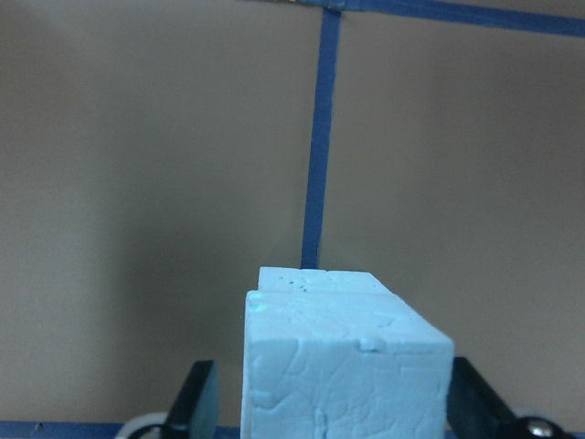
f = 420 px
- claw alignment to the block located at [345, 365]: 0.004 m to the right; 0.013 m up
